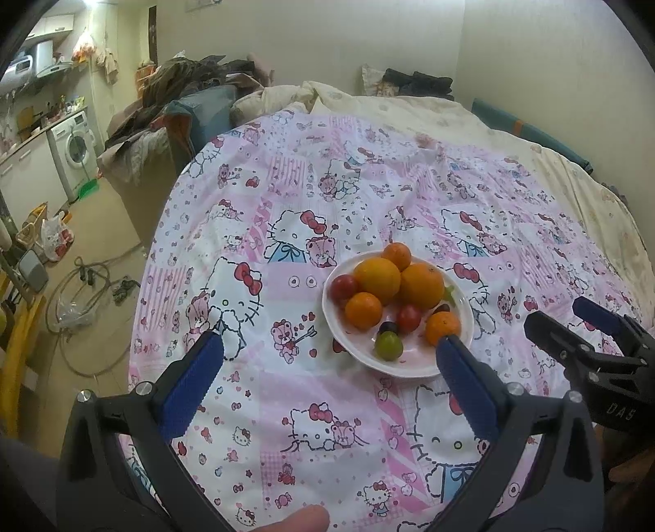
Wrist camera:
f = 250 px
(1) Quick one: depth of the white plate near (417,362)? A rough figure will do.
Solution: About 26 cm.
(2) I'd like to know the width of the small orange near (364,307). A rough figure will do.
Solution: 4 cm, roughly.
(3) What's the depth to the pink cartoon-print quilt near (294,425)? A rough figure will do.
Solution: 20 cm.
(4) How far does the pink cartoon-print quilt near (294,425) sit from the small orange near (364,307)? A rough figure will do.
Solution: About 15 cm, straight-line.
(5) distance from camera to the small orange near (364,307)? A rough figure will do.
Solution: Somewhere near 28 cm.
